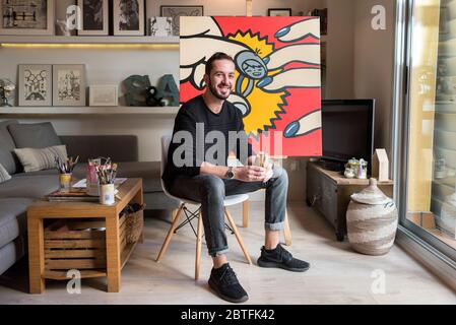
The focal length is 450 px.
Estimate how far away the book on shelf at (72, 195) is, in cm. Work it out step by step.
Edges: (45, 196), (99, 197)
Physical size ≈ 25.8 cm
Apparent size = sqrt((99 - 45)^2 + (197 - 196)^2) = 54 px
Distance = focal length * physical size / apparent size = 450 * 25.8 / 54 = 215.0 cm
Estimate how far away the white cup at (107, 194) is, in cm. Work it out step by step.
Edges: (107, 183), (107, 205)
Physical size ≈ 9.8 cm
Apparent size = 205 - 183 = 22 px
Distance = focal length * physical size / apparent size = 450 * 9.8 / 22 = 200.5 cm
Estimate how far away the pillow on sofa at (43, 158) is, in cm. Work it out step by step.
Edges: (17, 158), (67, 154)
Physical size ≈ 37.5 cm
Apparent size = sqrt((67 - 17)^2 + (158 - 154)^2) = 50 px
Distance = focal length * physical size / apparent size = 450 * 37.5 / 50 = 337.5 cm
